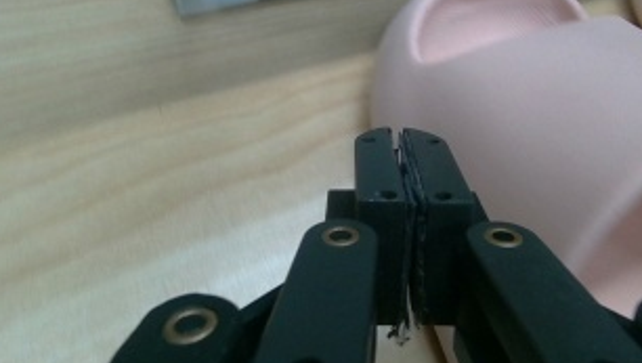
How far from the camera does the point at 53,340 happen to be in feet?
0.43

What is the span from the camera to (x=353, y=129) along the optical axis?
0.18 meters

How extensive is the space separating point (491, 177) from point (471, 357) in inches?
2.18

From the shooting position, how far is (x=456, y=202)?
0.08 m

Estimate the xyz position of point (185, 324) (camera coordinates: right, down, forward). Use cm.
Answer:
(-1.8, 1.9, 6.3)

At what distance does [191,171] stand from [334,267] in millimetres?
107

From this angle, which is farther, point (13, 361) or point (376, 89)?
point (376, 89)

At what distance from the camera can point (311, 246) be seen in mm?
74

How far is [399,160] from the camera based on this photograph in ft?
0.33

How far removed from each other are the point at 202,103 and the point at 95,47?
0.160 feet

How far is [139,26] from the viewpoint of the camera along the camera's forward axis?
0.634ft

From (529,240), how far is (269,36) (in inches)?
6.21

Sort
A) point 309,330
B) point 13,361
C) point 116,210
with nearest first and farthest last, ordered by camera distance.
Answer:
1. point 309,330
2. point 13,361
3. point 116,210

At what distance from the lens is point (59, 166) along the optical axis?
15.9 cm

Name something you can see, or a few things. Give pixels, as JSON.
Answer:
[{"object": "pink slide", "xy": [594, 133]}]

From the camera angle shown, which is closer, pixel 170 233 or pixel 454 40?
pixel 170 233

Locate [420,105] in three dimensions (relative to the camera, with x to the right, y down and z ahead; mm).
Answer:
(34, -25, 149)

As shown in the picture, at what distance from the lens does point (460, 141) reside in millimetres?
128
